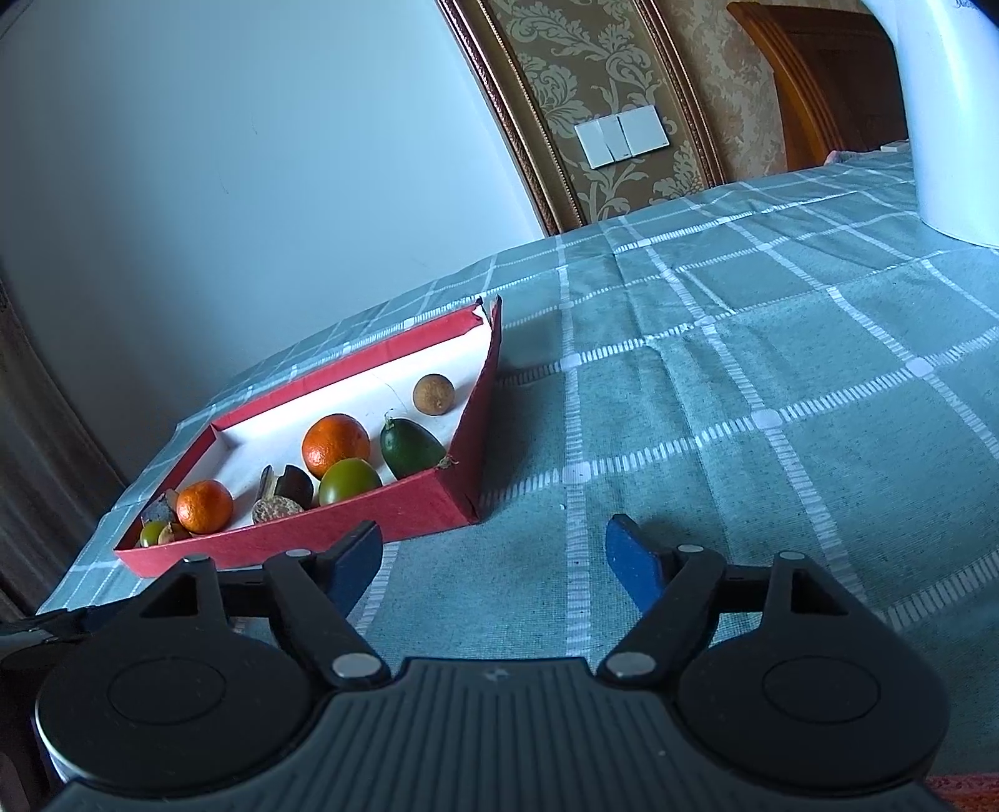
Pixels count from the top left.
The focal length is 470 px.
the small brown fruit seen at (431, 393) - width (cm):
2.6
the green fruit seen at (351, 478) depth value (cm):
22.3
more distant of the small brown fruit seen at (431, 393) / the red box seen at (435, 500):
small brown fruit
